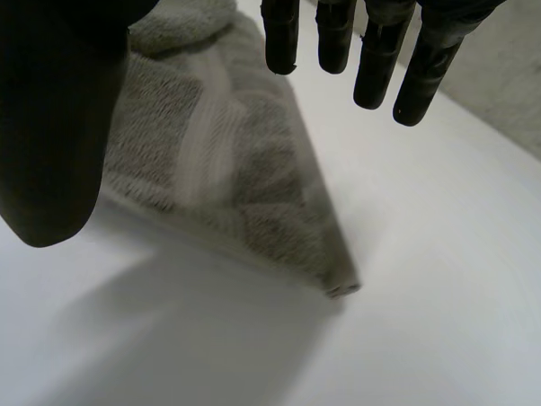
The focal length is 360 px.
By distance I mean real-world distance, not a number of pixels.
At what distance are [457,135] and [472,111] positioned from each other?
0.100m

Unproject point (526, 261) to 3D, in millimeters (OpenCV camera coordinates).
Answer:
(309, 71, 430)

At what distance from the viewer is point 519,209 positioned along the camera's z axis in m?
0.490

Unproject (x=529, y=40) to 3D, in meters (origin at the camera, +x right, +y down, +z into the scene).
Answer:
(0.394, -0.247, 0.535)

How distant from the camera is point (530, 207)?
501 millimetres

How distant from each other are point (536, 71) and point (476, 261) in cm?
35.2

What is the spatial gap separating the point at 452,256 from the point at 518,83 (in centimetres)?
35.6

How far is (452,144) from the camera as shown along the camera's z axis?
0.532m

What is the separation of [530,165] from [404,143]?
0.800 ft

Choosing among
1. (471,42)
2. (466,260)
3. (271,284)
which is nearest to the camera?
(271,284)

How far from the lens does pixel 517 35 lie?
0.540 m

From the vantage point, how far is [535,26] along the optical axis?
526 mm

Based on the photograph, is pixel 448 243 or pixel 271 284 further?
pixel 448 243

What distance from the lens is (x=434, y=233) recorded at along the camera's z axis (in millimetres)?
410

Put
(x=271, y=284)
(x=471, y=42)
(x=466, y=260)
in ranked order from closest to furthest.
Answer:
(x=271, y=284), (x=466, y=260), (x=471, y=42)

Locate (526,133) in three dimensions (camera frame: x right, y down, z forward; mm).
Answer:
(422, -115, 583)

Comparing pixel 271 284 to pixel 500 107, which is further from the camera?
pixel 500 107

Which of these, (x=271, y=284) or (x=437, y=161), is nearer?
(x=271, y=284)

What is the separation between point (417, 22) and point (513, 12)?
0.136 meters

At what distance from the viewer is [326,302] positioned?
0.996 feet

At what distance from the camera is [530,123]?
0.575m

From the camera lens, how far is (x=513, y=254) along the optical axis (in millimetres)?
431

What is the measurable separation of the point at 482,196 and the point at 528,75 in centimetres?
23.6
